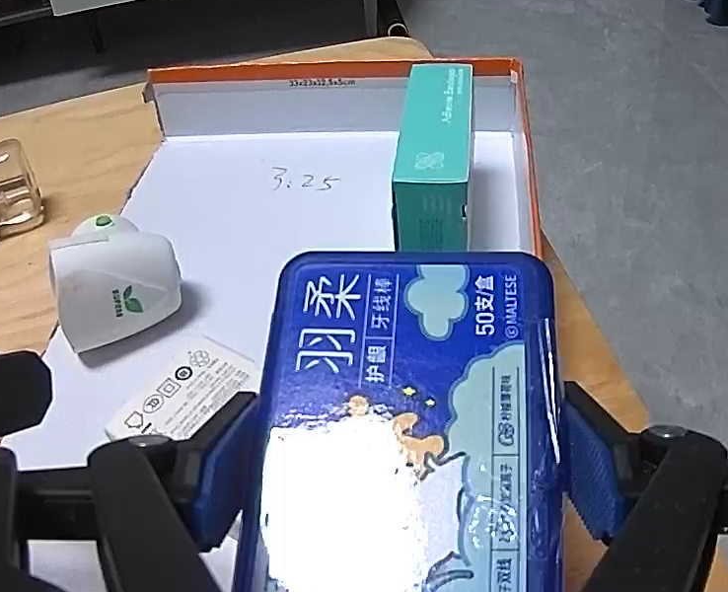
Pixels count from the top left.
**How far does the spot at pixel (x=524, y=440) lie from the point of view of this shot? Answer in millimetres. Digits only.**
117

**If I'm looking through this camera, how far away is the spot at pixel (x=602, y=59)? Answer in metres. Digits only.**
1.230

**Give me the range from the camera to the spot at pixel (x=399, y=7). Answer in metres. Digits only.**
1.452

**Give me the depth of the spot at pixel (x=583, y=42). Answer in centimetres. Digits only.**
128.7

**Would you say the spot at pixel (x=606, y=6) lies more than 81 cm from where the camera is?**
Yes.

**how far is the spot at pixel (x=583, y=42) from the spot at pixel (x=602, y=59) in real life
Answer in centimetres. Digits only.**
7.8

